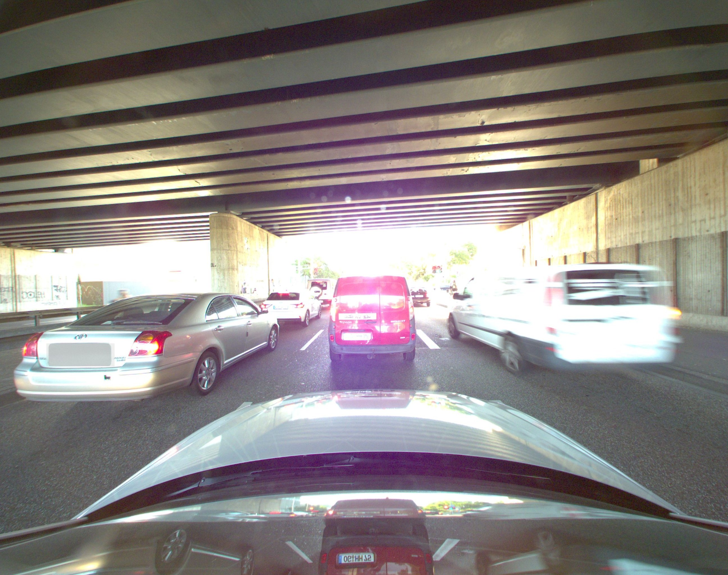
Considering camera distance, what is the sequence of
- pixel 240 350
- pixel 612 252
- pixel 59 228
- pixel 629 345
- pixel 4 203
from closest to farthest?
pixel 629 345 < pixel 240 350 < pixel 612 252 < pixel 4 203 < pixel 59 228

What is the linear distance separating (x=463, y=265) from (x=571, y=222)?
63812 mm

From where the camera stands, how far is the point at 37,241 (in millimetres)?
19959

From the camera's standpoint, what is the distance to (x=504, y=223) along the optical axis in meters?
17.7

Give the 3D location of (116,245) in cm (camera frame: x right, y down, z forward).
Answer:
(-2068, -326, 2232)

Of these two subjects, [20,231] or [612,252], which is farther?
[20,231]

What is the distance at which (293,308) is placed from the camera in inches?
392

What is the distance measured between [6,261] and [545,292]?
106 feet

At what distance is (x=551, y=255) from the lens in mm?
12880

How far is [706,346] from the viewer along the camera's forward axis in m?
5.33

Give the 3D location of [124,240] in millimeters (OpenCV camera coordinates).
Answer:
(-17982, -3318, 19980)

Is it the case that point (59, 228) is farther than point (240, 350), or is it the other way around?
point (59, 228)

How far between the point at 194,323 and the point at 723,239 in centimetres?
1137

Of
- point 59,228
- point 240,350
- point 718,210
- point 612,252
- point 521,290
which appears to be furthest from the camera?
point 59,228

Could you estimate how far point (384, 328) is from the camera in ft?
17.0

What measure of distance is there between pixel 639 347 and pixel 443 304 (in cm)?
1520

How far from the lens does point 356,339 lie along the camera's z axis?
5162 millimetres

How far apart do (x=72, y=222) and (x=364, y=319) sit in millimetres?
18708

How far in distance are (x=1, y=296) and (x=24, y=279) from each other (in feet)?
5.83

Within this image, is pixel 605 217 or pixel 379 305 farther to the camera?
pixel 605 217

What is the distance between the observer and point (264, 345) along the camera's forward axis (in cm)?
611

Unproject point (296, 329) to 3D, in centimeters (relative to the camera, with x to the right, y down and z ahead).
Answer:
(-259, 153, 967)

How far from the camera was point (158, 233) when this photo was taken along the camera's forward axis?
1835 centimetres
